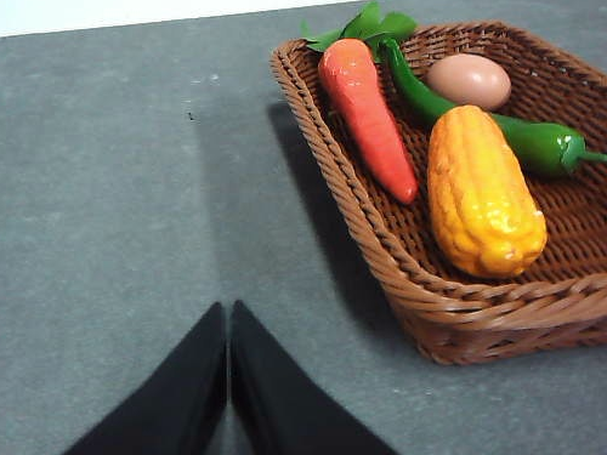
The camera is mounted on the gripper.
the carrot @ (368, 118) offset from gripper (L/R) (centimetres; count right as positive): +9.0
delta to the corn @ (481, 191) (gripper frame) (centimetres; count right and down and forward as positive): [+11.9, +2.5, +14.1]
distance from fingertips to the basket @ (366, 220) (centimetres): 13.2
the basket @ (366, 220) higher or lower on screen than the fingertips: higher
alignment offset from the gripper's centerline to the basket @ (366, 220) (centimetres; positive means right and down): [+5.9, +2.8]
